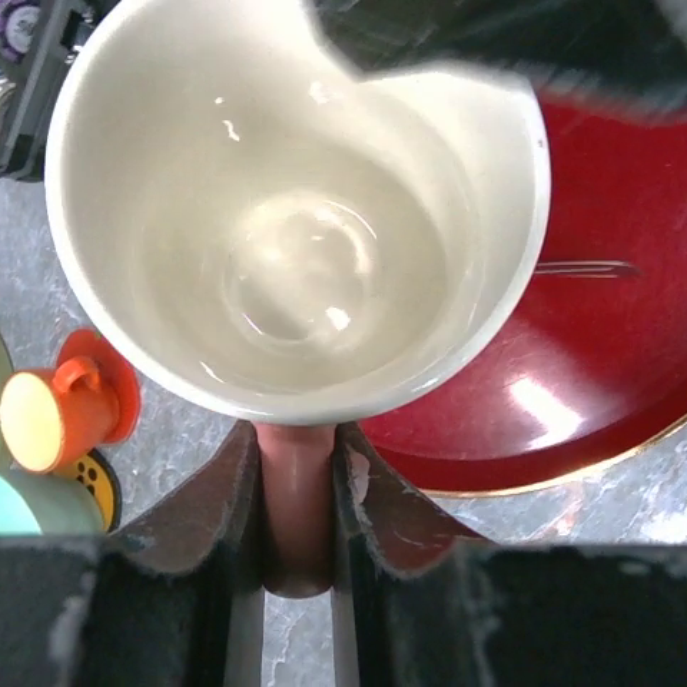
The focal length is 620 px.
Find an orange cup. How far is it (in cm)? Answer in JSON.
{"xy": [57, 408], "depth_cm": 35.9}
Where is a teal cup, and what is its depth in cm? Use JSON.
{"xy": [20, 501], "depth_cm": 37.8}
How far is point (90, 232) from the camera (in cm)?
10.7
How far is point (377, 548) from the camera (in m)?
0.07
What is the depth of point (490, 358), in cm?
27.6
